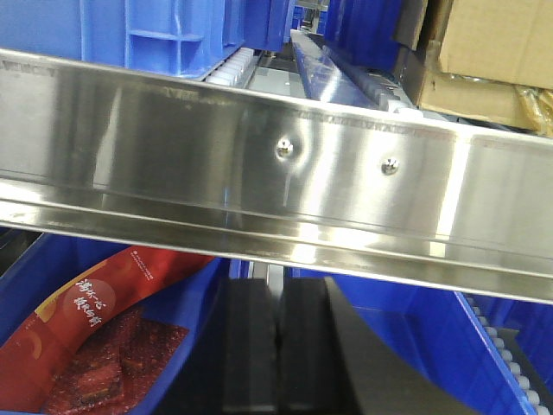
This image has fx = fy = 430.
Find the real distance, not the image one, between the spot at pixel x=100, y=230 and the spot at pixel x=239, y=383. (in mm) 199 mm
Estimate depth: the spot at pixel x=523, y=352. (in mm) 1021 mm
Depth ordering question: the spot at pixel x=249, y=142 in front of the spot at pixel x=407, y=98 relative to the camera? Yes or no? yes
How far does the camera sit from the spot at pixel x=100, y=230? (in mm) 250 mm
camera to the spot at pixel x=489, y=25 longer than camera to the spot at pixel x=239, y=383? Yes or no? yes
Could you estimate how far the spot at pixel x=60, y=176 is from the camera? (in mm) 234 mm
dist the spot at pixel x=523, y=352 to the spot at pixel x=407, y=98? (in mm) 858 mm
